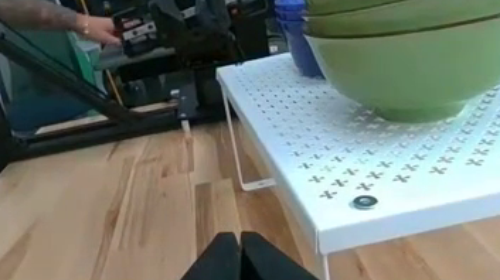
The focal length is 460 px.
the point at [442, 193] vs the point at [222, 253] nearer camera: The point at [222, 253]
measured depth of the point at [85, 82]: 734 millimetres
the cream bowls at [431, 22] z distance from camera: 206 millimetres
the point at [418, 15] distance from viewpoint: 205 millimetres
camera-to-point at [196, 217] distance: 472 millimetres
